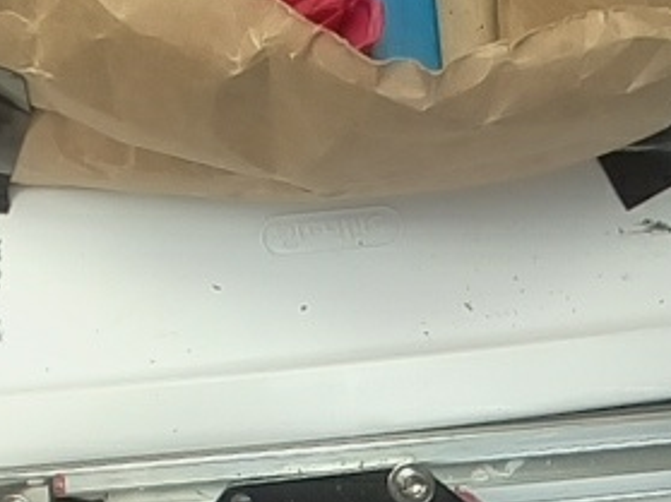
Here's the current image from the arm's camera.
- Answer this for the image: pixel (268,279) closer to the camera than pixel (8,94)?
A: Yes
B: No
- B
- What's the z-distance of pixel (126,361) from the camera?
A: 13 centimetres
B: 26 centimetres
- B
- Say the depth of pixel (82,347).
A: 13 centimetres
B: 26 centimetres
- B
